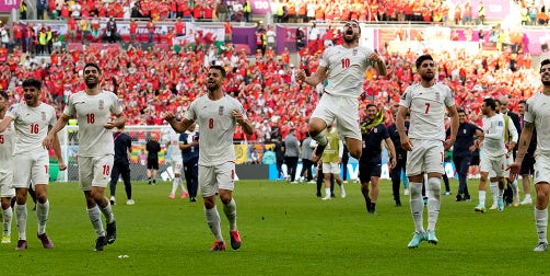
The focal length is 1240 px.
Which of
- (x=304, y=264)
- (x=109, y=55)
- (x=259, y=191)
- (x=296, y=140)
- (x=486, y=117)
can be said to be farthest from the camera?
(x=109, y=55)

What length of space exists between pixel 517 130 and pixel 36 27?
1379 inches

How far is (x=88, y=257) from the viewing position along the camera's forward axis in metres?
16.3

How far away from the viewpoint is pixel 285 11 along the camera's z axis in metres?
64.4

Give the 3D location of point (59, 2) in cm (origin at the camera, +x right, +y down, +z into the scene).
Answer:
(-1038, -651, 6011)

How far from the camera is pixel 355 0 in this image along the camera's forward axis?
2591 inches

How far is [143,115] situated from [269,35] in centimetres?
1112

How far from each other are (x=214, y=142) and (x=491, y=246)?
411 centimetres

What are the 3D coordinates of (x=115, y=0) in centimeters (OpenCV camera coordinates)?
(-790, -680, 6171)

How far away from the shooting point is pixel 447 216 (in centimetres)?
2476

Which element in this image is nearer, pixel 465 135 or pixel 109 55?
pixel 465 135

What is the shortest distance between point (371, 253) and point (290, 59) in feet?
150

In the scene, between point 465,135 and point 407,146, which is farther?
point 465,135

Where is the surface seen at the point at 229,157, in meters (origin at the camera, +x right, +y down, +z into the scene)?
(-0.62, 0.26, 16.87)

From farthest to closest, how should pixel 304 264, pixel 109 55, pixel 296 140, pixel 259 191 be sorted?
pixel 109 55 → pixel 296 140 → pixel 259 191 → pixel 304 264

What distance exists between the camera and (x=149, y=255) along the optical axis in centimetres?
1651

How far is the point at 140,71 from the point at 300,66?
858cm

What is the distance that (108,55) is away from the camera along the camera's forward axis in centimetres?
5662

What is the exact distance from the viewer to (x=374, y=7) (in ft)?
215

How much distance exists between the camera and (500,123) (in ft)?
86.5

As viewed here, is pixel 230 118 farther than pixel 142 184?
No

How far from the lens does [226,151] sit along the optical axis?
1687 cm

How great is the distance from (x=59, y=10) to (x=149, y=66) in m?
6.31
